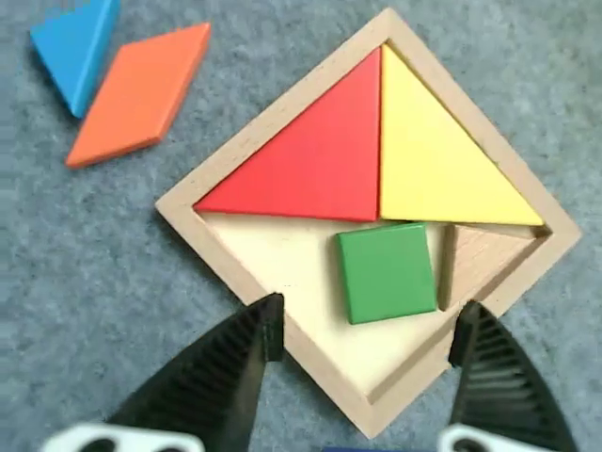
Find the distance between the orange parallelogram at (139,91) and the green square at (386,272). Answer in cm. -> Close to 11.2 cm.
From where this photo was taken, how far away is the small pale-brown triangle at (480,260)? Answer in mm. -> The depth is 171 mm.
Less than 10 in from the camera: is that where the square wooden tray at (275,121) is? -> Yes.
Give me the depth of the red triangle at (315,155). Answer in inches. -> That's 6.3 in.
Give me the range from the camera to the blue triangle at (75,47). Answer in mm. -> Close to 149 mm.
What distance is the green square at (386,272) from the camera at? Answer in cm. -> Approximately 16.4 cm.
